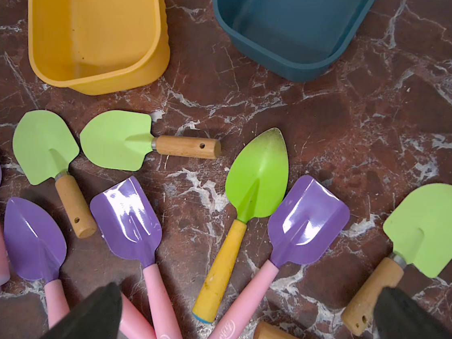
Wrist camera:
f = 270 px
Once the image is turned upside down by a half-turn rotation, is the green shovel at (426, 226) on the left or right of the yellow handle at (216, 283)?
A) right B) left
B
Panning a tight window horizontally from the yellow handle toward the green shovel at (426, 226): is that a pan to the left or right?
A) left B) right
B
